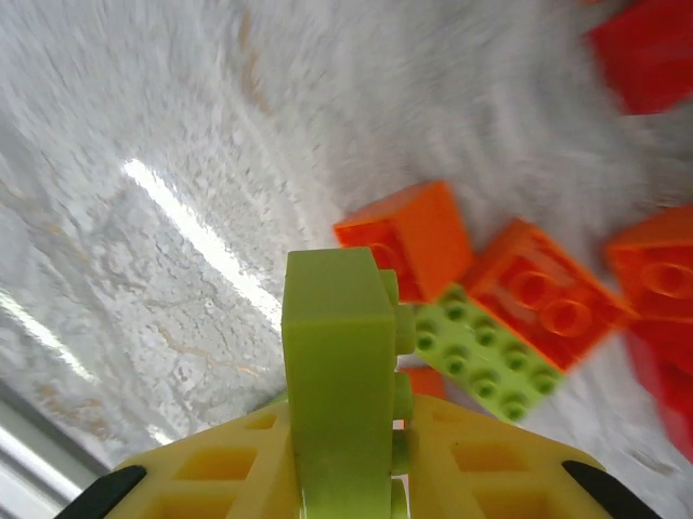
(1) Distance of the lime green plastic brick located at [337, 358] from the lens (meters)? Answer in a sentence.
Solution: The lime green plastic brick located at [337, 358] appears at a camera distance of 0.069m.
(2) Depth ordering question: the spot at [336, 37] in front of the spot at [4, 250] relative to the camera?
Solution: Yes.
(3) How far away does the spot at [637, 335] sit from the point where this was shot (meters)? Answer in a sentence.
Solution: The distance from the camera to the spot at [637, 335] is 0.149m.
(4) From where this photo was taken, how far away is the spot at [257, 265] (meters)? Answer in a sentence.
Solution: Measured from the camera, the spot at [257, 265] is 0.164m away.
(5) Tell me the distance from the viewpoint to the spot at [416, 25]. Report lengths in meters. Answer in a sentence.
Solution: The spot at [416, 25] has a depth from the camera of 0.137m.
